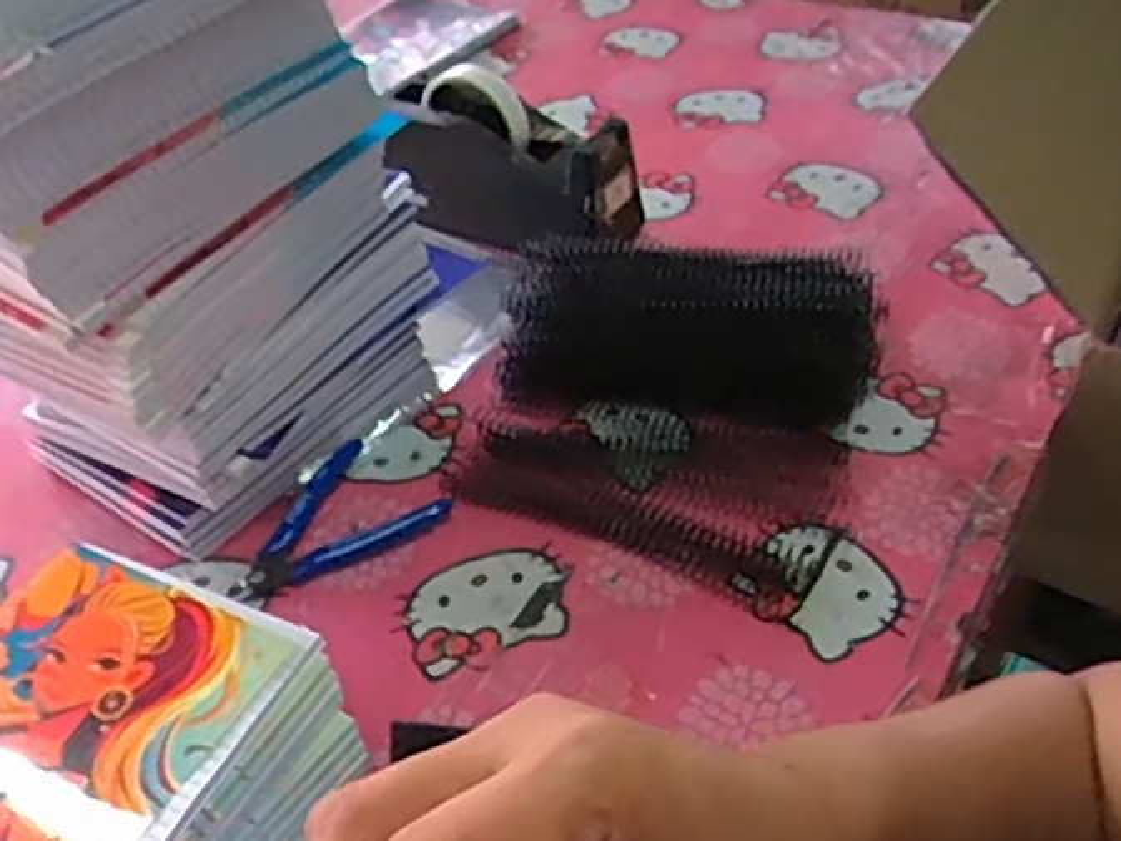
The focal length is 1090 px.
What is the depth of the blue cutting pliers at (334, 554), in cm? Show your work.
Edges: (362, 440), (243, 600)
Physical size across the line of sight ≈ 11.1 cm
Size in pixels = √((362 − 243)² + (600 − 440)²) = 199 px
Distance = focal length × physical size / size in pixels = 1090 × 11.1 / 199 = 60.8 cm
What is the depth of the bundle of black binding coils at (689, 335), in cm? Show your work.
Edges: (508, 323), (879, 347)
Physical size across the line of sight ≈ 23.6 cm
Size in pixels = √((879 − 508)² + (347 − 323)²) = 372 px
Distance = focal length × physical size / size in pixels = 1090 × 23.6 / 372 = 69.2 cm
